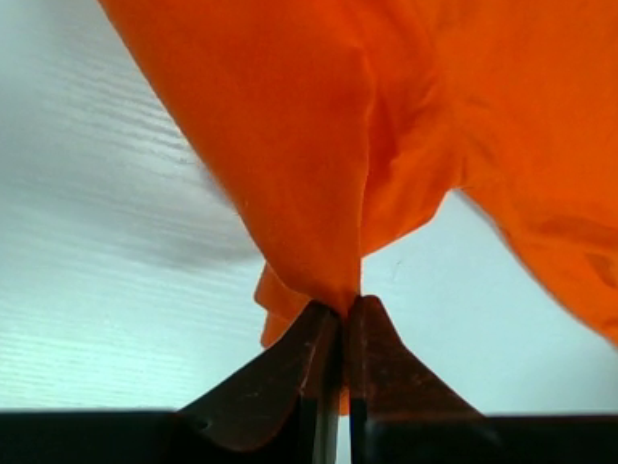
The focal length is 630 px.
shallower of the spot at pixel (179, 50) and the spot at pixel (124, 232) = spot at pixel (179, 50)
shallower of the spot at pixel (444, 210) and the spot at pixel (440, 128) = spot at pixel (440, 128)
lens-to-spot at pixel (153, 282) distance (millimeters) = 257
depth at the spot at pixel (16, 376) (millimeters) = 264
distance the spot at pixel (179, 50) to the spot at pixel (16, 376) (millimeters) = 154
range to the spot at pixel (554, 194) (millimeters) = 291
